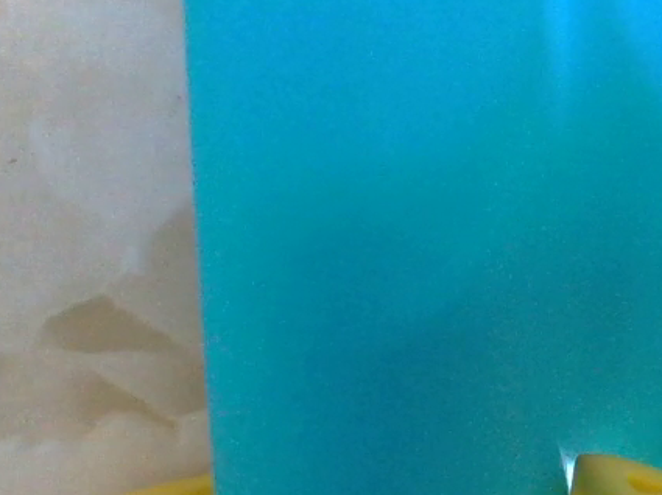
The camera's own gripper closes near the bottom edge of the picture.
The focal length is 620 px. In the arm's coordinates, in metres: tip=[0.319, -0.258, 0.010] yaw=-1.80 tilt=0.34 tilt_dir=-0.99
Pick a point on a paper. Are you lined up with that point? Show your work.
Paper: pixel (492, 193)
Where the gripper would land: (423, 484)
Gap right in the image ≈ 0.004 m
Gap up in the image ≈ 0.045 m
Image right, in the arm's axes = (cos(yaw), sin(yaw)) = (cos(-1.80), sin(-1.80)) = (-0.227, -0.974)
Image up, in the arm's axes = (-sin(yaw), cos(yaw)) = (0.974, -0.227)
Move = gap right × image right + gap up × image up = 0.004 × (-0.227, -0.974) + 0.045 × (0.974, -0.227) = (0.043, -0.014) m
Target = tip + move = (0.319, -0.258) + (0.043, -0.014) = (0.362, -0.272) m
Distance to move = √(0.043² + (-0.014)²) = 0.045 m
Lined up (within 0.02 m)? 0.045 ≥ 0.02, so no
